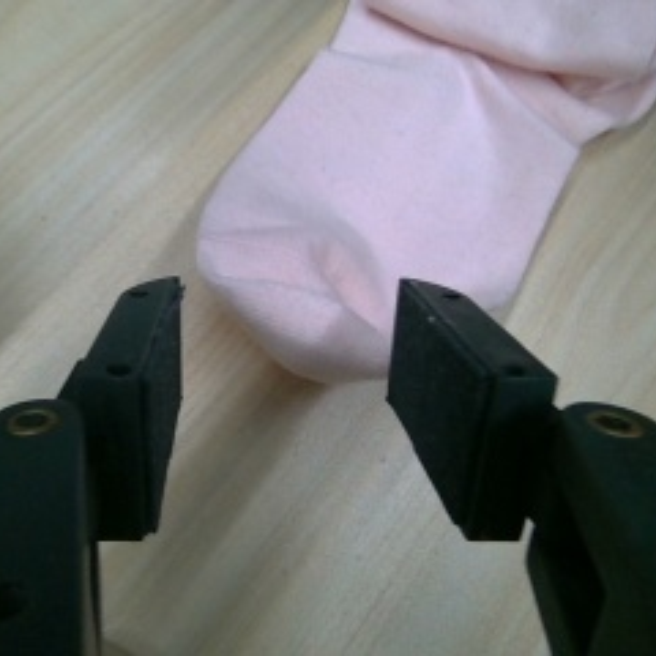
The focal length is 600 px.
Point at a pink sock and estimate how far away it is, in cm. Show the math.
Location: (392, 184)
Edge pixels: (325, 52), (546, 217)
Size in the image = √((546 - 325)² + (217 - 52)²) = 276 px
Physical size ≈ 7.9 cm
Depth = focal length × physical size / size in the image = 600 × 7.9 / 276 = 17.2 cm
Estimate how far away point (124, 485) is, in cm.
7.1
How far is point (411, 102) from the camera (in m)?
0.17
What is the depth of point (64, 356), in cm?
14.2
